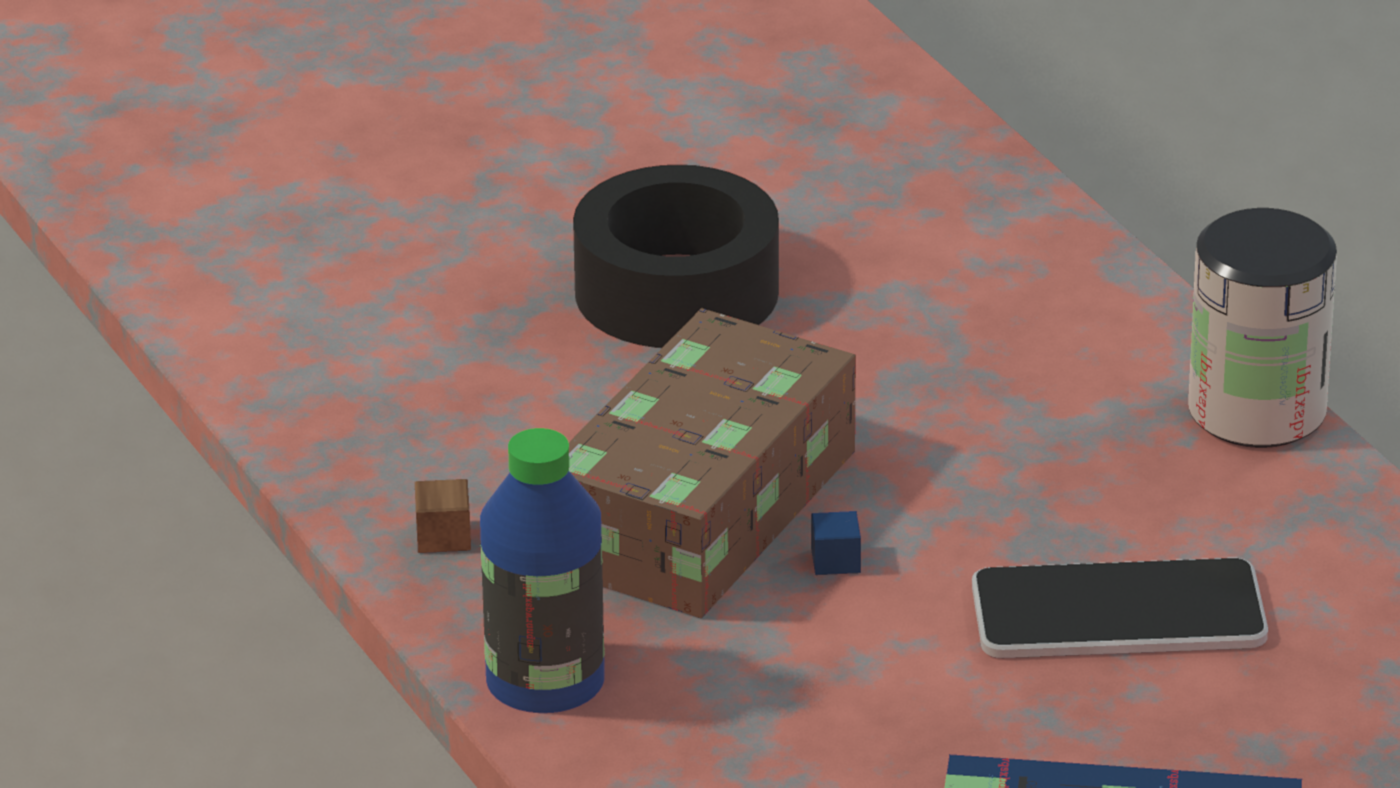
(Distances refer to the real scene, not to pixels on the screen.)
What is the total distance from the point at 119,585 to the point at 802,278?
1.094 meters

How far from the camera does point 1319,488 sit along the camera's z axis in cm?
300.5

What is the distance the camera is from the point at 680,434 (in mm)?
2939

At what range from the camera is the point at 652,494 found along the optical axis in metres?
2.895

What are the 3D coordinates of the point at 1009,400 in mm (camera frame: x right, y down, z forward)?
(167, 4, 3075)

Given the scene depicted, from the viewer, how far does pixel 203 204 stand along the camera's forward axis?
3244 millimetres

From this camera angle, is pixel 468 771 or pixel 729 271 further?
pixel 729 271

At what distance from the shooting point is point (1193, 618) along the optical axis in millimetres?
2897

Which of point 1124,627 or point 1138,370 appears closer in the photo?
point 1124,627

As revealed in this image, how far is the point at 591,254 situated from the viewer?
3112mm

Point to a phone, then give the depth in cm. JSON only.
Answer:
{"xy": [1119, 607], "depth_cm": 290.6}

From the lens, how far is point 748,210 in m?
3.145

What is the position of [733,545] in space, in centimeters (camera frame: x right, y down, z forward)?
(1.7, 7.8, 292.4)

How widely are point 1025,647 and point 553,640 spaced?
0.244 meters

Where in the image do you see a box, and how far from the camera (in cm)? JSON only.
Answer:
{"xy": [712, 456], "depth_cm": 292.2}

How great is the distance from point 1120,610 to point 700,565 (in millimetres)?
216

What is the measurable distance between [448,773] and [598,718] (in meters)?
1.118

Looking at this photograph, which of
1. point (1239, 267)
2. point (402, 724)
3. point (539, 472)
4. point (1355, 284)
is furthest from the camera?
point (1355, 284)

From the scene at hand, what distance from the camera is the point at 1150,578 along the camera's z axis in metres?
2.926
